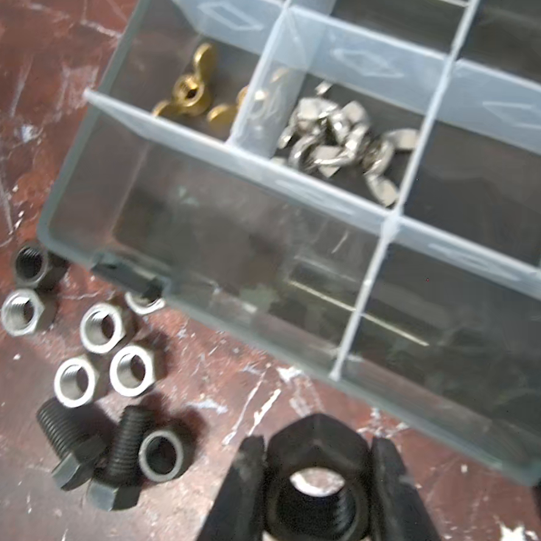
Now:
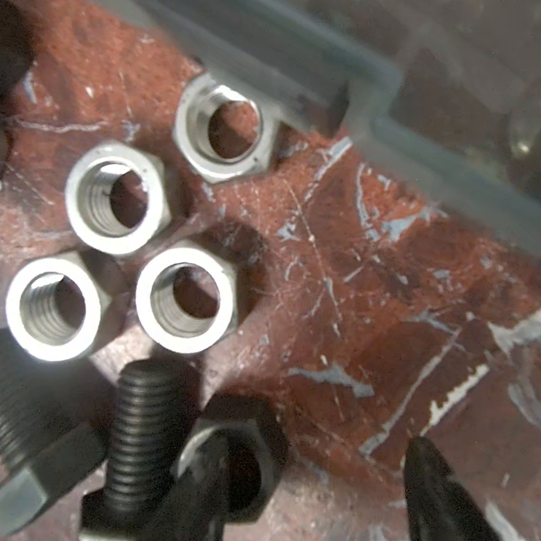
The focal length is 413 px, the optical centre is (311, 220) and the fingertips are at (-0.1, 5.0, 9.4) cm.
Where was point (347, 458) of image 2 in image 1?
[217, 448]
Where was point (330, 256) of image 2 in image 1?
[201, 343]
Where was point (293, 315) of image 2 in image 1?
[186, 374]
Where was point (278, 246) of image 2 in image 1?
[178, 340]
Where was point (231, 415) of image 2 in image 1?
[161, 429]
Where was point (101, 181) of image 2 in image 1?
[95, 320]
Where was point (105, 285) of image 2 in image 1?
[98, 369]
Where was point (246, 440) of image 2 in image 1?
[170, 442]
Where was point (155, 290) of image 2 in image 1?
[120, 368]
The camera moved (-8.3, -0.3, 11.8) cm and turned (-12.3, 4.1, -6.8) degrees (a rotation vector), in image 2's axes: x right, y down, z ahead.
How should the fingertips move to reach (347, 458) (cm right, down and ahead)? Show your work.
In image 1: (217, 448)
Lens distortion: small
Without the rotation = (217, 448) rotated by (12.3, -4.1, 6.8) degrees = (175, 333)
Disparity in x = 175 - 347 = -172 px
Pixels from centre = 175 - 311 = -136 px
Depth = (focal length × move right - pixels from centre × move ahead) / disparity = (413 × (-8.3) - (-136) × 11.8) / (-172) = (-3427.9 - (-1604.8)) / (-172) = -1823.1 / (-172) = 10.6 cm
Right of the camera ≈ 0.9 cm
Down from the camera ≈ 5.7 cm
Offset = (right, down, depth) - fingertips = (0.9, 5.7, 10.6) - (-0.1, 5.0, 9.4) = (1.0, 0.7, 1.2) cm
Between the fingers? maybe
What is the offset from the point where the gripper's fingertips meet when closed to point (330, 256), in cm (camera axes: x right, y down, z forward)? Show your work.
In image 1: (201, 343)
Lens distortion: small
Without the rotation = (201, 343) rotated by (12.3, -4.1, 6.8) degrees = (165, 238)
Disparity in x = 165 - 330 = -165 px
Pixels from centre = 165 - 311 = -146 px
Depth = (focal length × move right - pixels from centre × move ahead) / disparity = (413 × (-8.3) - (-146) × 11.8) / (-165) = (-3427.9 - (-1722.8)) / (-165) = -1705.1 / (-165) = 10.3 cm
Right of the camera = (x - centre x) × depth / focal length = (330 - 311) × 10.3 / 413 = 0.5 cm
Down from the camera = (y - centre y) × depth / focal length = (256 - 220) × 10.3 / 413 = 0.9 cm
Offset = (right, down, depth) - fingertips = (0.5, 0.9, 10.3) - (-0.1, 5.0, 9.4) = (0.6, -4.1, 0.9) cm
Between the fingers? no
